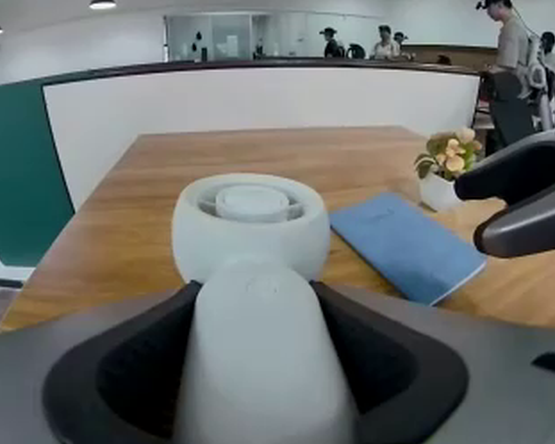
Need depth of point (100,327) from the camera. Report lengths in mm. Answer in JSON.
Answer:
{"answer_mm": 73}
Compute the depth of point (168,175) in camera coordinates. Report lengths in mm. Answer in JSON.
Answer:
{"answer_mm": 571}
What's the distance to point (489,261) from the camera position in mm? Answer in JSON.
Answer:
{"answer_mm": 368}
